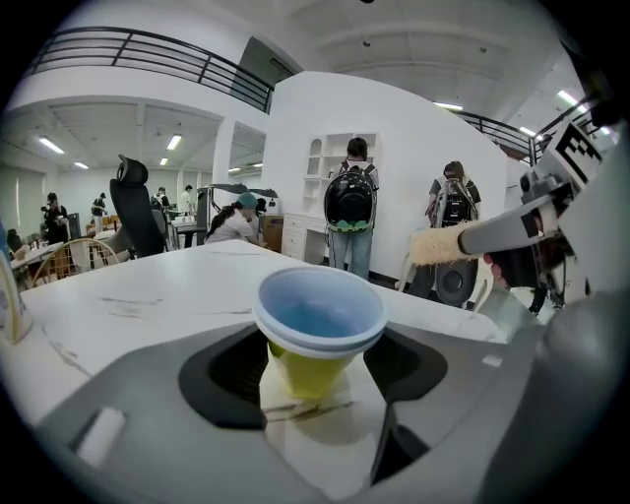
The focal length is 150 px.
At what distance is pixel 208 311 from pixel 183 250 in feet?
0.89

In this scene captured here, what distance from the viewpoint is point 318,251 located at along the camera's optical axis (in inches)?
83.35

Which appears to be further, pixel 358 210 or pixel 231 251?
pixel 358 210

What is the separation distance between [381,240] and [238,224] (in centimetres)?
167.7

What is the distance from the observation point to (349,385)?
0.370 feet

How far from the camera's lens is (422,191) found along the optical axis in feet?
4.83

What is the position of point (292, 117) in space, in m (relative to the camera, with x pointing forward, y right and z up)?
(2.156, -0.357, 2.374)

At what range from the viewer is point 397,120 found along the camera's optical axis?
1.41m

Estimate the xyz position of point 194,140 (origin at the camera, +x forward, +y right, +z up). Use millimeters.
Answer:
(2666, -3013, 2774)

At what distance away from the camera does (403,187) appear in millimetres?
1585

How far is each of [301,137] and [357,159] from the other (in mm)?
1672

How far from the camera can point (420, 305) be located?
219mm

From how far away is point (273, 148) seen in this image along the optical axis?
2.50m

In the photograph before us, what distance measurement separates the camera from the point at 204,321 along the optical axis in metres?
0.14

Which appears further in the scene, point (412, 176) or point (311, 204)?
point (311, 204)

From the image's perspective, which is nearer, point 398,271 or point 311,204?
point 398,271

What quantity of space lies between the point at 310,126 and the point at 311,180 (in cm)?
101.7

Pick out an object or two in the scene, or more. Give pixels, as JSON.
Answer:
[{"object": "cup", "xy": [320, 316]}]
